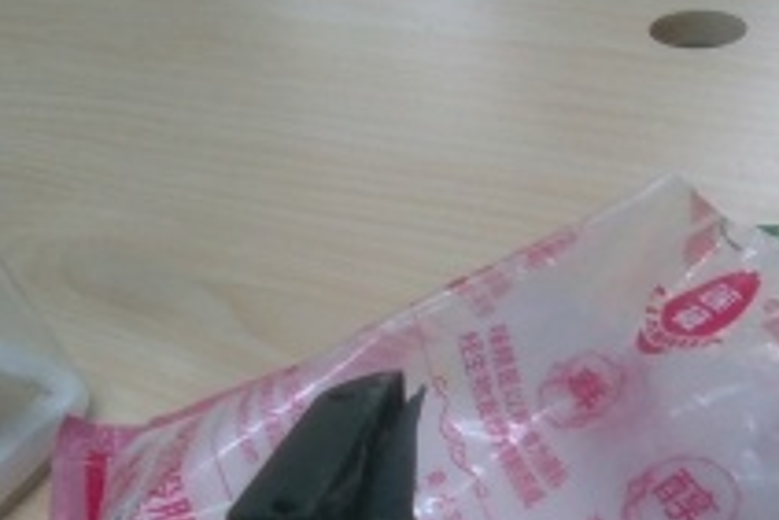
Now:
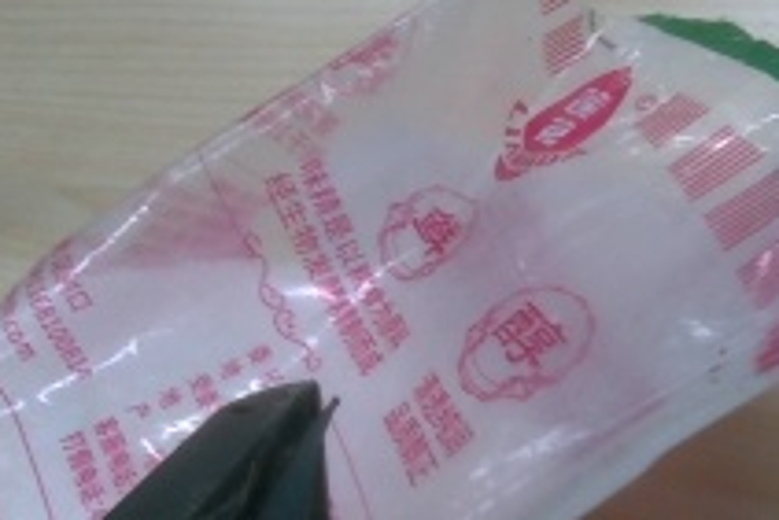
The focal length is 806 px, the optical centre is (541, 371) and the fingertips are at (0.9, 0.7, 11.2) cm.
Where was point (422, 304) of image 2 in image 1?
[577, 452]
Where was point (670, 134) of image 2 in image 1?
out of view
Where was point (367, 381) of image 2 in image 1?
[532, 513]
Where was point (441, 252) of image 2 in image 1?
[590, 407]
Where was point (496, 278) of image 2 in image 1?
[649, 441]
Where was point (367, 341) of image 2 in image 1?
[527, 477]
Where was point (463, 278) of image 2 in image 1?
[616, 436]
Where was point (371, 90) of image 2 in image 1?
[550, 272]
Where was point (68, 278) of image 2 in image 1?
[294, 400]
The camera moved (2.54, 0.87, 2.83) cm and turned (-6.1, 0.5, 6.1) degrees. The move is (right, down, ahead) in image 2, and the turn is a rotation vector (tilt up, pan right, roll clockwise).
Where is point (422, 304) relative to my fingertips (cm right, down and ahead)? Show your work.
In image 1: (577, 452)
Lens distortion: small
Without the rotation = (577, 452) rotated by (6.1, -0.5, -6.1) degrees = (574, 362)
Parallax in x = 574 - 422 = 152 px
Pixels from centre = 574 - 541 = 33 px
Depth = (focal length × move right - pixels from centre × move ahead) / parallax = (806 × 2.54 - 33 × 2.83) / 152 = (2047.24 - 93.39) / 152 = 1953.85 / 152 = 12.9 cm
Right of the camera = (x - centre x) × depth / focal length = (422 - 541) × 12.9 / 806 = -1.9 cm
Down from the camera = (y - centre y) × depth / focal length = (304 - 371) × 12.9 / 806 = -1.1 cm
Offset = (right, down, depth) - fingertips = (-1.9, -1.1, 12.9) - (0.9, 0.7, 11.2) = (-2.8, -1.8, 1.7) cm
Between the fingers? no
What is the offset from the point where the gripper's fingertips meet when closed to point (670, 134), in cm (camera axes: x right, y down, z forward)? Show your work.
In image 1: out of view, so can't triangulate
Depth by eye ≈ 12.4 cm
Right of the camera = (x - centre x) × depth / focal length = (670 - 541) × 12.4 / 806 = 2.0 cm
Down from the camera = (y - centre y) × depth / focal length = (134 - 371) × 12.4 / 806 = -3.6 cm
Offset = (right, down, depth) - fingertips = (2.0, -3.6, 12.4) - (0.9, 0.7, 11.2) = (1.1, -4.3, 1.2) cm
Between the fingers? no
